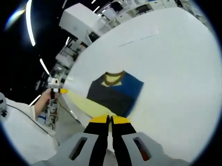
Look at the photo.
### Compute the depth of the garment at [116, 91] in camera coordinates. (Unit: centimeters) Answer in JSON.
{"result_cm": 30.2}

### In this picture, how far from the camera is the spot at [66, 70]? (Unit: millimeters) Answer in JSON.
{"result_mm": 5275}

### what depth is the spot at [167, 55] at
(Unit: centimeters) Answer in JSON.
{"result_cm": 20.1}

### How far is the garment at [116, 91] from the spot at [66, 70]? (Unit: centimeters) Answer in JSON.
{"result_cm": 621.6}

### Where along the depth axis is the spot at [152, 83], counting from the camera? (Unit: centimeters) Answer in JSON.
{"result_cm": 21.6}

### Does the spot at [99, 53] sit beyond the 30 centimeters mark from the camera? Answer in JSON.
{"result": true}

